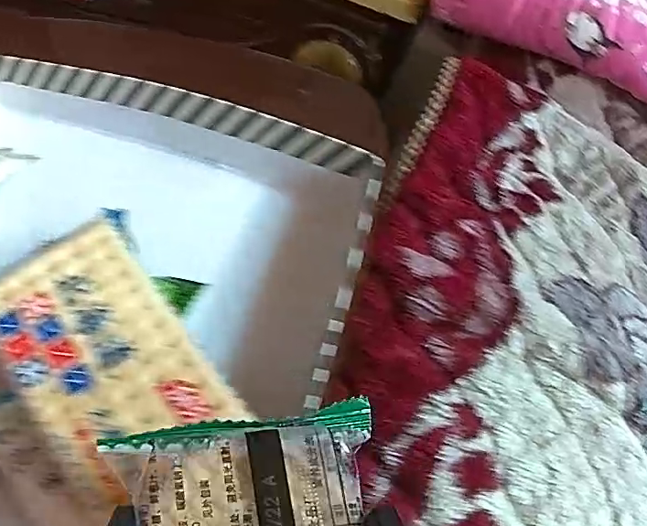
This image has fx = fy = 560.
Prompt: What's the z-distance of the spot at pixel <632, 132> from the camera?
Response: approx. 457 mm

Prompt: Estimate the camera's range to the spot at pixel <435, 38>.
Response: approx. 510 mm

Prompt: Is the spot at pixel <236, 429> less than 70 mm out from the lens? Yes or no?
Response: no

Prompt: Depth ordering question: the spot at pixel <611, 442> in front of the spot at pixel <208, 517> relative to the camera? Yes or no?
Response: no

